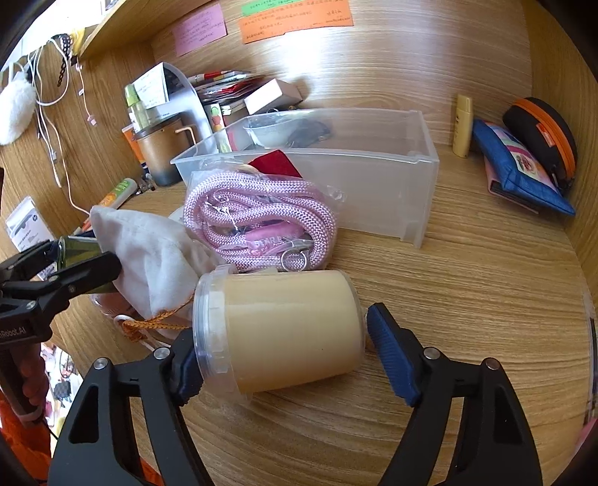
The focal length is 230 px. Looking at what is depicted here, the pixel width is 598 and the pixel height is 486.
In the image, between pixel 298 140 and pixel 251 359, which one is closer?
pixel 251 359

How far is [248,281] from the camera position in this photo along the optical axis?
9.8 cm

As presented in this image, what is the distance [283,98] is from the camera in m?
0.315

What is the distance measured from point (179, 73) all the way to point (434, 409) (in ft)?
1.421

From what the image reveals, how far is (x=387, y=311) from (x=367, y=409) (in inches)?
2.22

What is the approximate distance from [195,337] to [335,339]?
5.5 centimetres

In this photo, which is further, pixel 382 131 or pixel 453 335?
pixel 382 131

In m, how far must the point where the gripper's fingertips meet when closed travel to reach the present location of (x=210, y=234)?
0.092

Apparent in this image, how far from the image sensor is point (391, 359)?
0.261ft

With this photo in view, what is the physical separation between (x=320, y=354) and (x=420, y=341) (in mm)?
74

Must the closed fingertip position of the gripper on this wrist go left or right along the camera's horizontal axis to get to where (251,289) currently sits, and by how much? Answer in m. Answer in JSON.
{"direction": "left", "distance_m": 0.019}

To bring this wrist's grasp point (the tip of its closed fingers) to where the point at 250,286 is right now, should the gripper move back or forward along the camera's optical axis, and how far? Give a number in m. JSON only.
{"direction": "back", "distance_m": 0.035}

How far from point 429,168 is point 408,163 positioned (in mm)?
14

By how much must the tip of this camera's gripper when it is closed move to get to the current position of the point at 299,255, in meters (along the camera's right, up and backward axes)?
(0.002, 0.032, -0.033)

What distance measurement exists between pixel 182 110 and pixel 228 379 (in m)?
0.419

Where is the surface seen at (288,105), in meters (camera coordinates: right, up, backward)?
(-0.012, 0.251, -0.349)

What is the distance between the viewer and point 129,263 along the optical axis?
11.2cm

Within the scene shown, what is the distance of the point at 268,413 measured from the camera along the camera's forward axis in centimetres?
10.4

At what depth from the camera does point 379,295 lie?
148 mm

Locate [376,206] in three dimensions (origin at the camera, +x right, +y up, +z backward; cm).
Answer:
(6.2, 3.2, -16.7)

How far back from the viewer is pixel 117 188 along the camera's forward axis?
0.355 m

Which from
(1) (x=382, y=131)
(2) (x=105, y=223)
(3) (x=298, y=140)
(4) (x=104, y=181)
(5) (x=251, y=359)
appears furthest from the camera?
(4) (x=104, y=181)

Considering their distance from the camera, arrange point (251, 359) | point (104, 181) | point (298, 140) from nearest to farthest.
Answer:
point (251, 359)
point (298, 140)
point (104, 181)

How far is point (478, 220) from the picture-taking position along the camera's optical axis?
179 mm

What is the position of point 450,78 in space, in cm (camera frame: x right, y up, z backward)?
(24.6, 27.1, -22.8)

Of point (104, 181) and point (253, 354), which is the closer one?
point (253, 354)

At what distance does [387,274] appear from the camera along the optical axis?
160 mm
